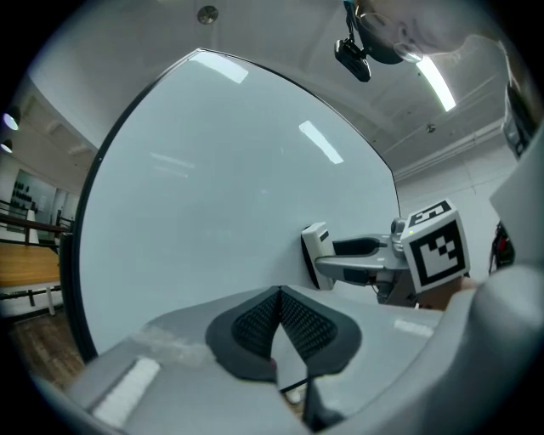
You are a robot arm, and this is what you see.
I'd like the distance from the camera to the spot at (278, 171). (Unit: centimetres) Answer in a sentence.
Measured from the camera, the spot at (278, 171) is 23.8 centimetres away.

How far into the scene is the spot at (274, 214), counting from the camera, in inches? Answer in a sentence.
The camera is separated from the spot at (274, 214) by 8.6 inches.

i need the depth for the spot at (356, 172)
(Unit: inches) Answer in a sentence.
In this image, the depth of the spot at (356, 172) is roughly 14.8 inches.

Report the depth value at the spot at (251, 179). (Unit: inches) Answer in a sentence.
The camera is separated from the spot at (251, 179) by 8.3 inches.

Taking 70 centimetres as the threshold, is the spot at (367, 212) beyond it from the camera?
no

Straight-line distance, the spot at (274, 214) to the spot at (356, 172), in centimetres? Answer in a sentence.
In the real scene, the spot at (274, 214) and the spot at (356, 172) are separated by 34.7 centimetres, point to point.

